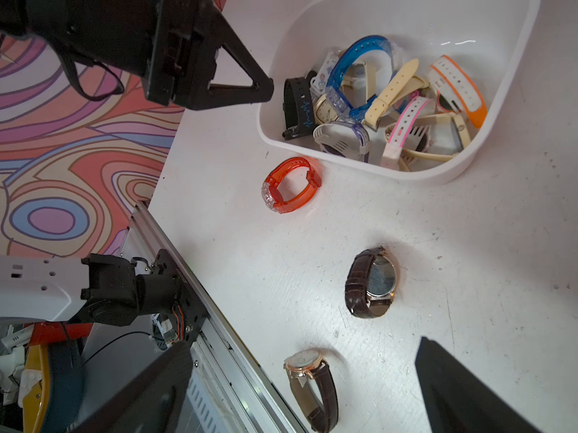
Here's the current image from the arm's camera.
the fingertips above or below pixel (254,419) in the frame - above
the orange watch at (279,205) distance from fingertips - 23.0 cm
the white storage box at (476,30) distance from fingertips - 30.2 cm
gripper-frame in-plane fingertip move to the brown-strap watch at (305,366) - 0.4 cm to the left / 14.7 cm down
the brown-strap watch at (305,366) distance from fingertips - 17.4 cm
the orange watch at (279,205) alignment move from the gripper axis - 4.0 cm to the left / 4.1 cm down
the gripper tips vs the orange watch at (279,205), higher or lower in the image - lower
